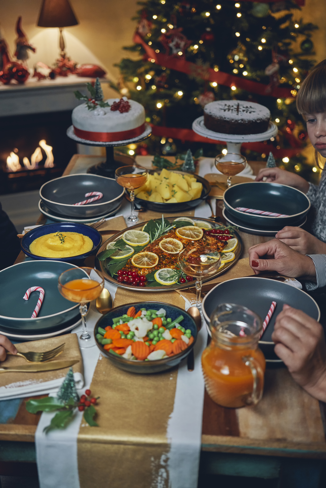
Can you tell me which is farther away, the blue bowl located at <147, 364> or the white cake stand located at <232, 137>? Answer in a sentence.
Between the blue bowl located at <147, 364> and the white cake stand located at <232, 137>, the object deeper in the scene is the white cake stand.

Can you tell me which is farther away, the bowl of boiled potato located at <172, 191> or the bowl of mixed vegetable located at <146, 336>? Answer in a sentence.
Between the bowl of boiled potato located at <172, 191> and the bowl of mixed vegetable located at <146, 336>, the object deeper in the scene is the bowl of boiled potato.

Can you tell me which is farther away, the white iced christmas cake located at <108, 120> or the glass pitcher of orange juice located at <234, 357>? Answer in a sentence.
Between the white iced christmas cake located at <108, 120> and the glass pitcher of orange juice located at <234, 357>, the object deeper in the scene is the white iced christmas cake.

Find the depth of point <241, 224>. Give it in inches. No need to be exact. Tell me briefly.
From the lens, point <241, 224> is about 71 inches away.

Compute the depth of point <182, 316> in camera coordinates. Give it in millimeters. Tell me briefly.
Measured from the camera, point <182, 316> is 1385 millimeters away.

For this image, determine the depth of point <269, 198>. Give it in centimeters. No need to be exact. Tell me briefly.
Point <269, 198> has a depth from the camera of 196 centimeters.

